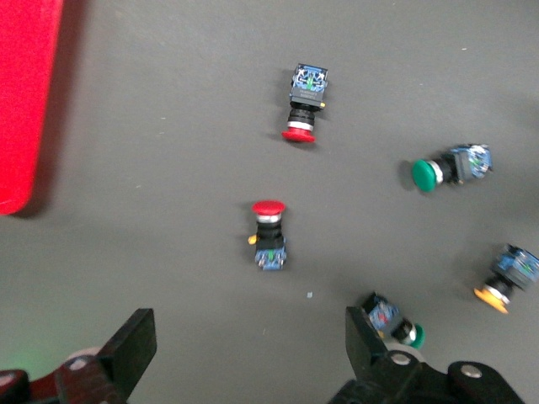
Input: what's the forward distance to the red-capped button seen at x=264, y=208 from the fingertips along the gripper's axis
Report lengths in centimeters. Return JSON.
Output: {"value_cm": 21.2}
